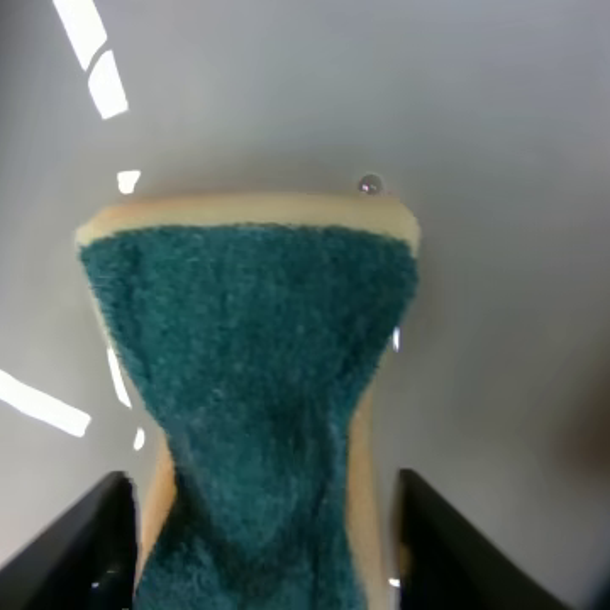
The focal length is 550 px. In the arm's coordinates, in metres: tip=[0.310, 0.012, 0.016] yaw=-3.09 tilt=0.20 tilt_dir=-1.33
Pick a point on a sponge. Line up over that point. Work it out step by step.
Sponge: at (255, 285)
Going straight down, the gripper lands at: (260, 500)
Error right in the image ≈ -0.001 m
Error up in the image ≈ 0.039 m
Image right, in the arm's axes = (cos(yaw), sin(yaw)) = (cos(-3.09), sin(-3.09)) = (-0.999, -0.052)
Image up, in the arm's axes = (-sin(yaw), cos(yaw)) = (0.052, -0.999)
Move = error right × image right + error up × image up = -0.001 × (-0.999, -0.052) + 0.039 × (0.052, -0.999) = (0.003, -0.039) m
New position = tip + move = (0.310, 0.012) + (0.003, -0.039) = (0.313, -0.027) m
Length of the move = √(0.003² + (-0.039)²) = 0.039 m
Lined up to begin with (within 0.02 m)? 0.039 ≥ 0.02, so no
